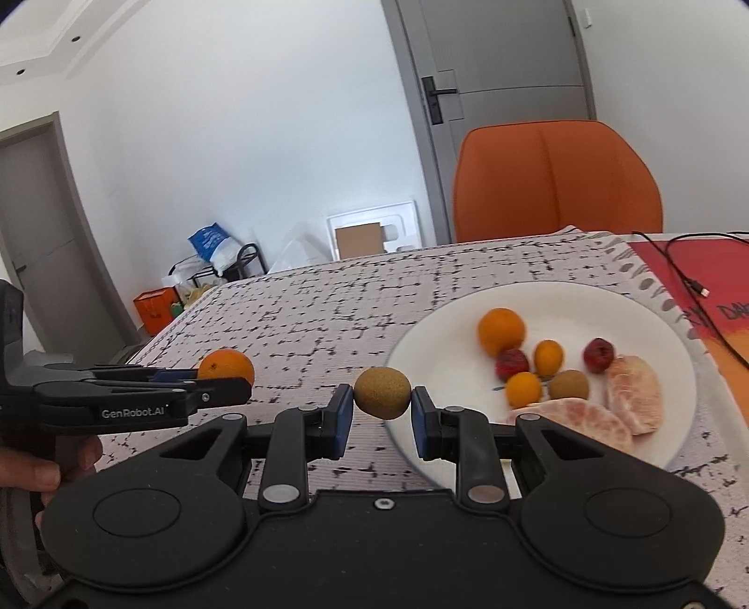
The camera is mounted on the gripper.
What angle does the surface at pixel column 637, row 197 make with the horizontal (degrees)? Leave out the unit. 64
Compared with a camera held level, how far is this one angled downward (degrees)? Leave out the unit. 28
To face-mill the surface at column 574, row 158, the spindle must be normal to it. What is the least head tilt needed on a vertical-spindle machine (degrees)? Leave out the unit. 67
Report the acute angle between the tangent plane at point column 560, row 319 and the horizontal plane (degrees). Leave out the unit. 39
